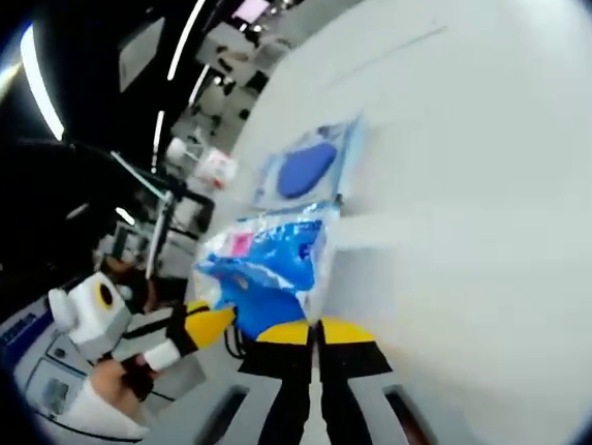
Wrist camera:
- Depth to point 495,191, please. Measure in cm.
- 10 cm
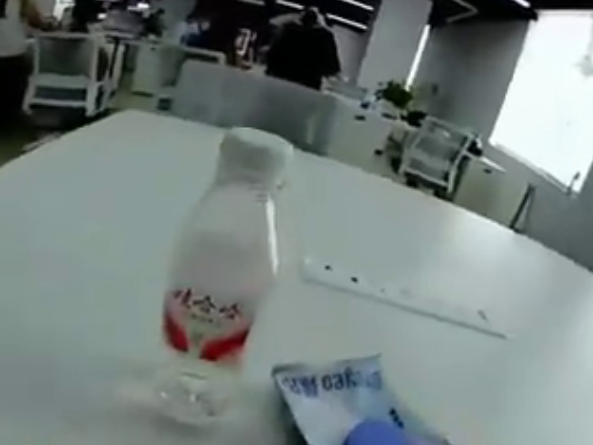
- Depth to point 6,61, please. Measure in cm.
- 258 cm
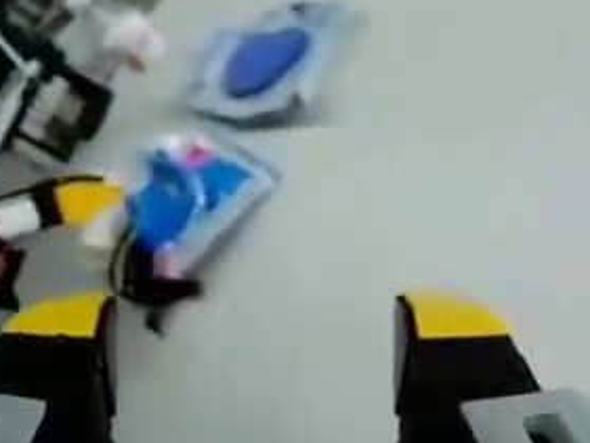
- Depth to point 532,34, please. Measure in cm.
- 21 cm
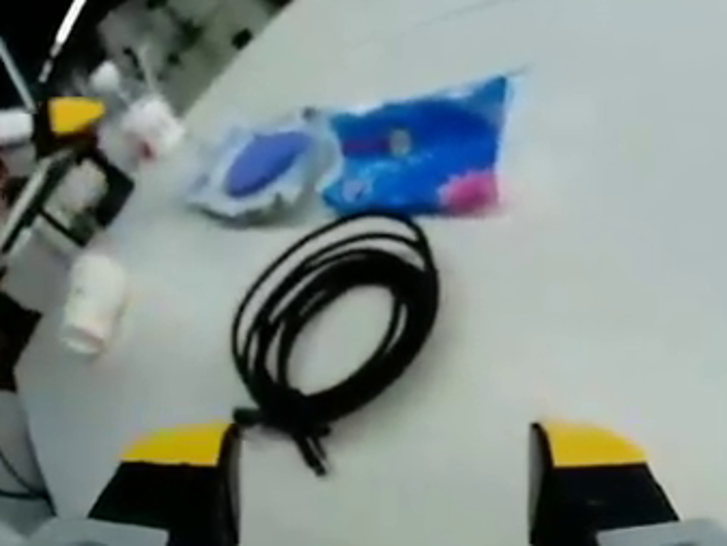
- Depth to point 633,293, please. Measure in cm.
- 15 cm
